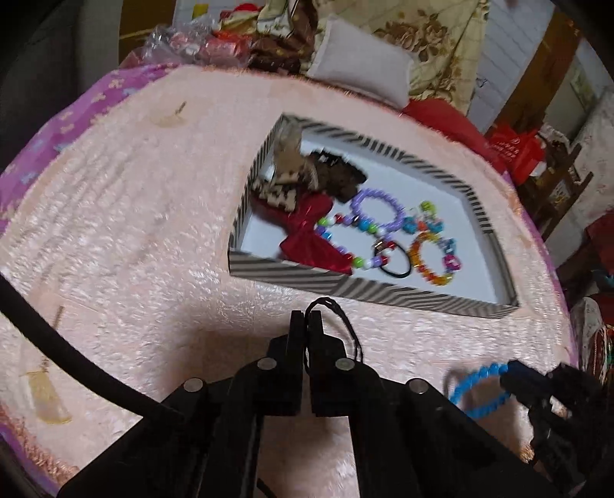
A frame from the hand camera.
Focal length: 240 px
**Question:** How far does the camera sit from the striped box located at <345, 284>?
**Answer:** 0.164m

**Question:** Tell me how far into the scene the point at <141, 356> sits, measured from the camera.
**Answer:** 0.121m

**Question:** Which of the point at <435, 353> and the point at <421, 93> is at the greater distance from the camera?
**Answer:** the point at <421, 93>

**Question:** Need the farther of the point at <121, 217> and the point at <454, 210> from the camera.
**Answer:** the point at <454, 210>

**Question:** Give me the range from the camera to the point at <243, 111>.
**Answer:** 0.323m

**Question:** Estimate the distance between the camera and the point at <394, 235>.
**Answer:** 0.243m

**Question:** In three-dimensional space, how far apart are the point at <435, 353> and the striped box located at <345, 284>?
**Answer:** 0.115m

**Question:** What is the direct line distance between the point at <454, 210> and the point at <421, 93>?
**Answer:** 0.853m

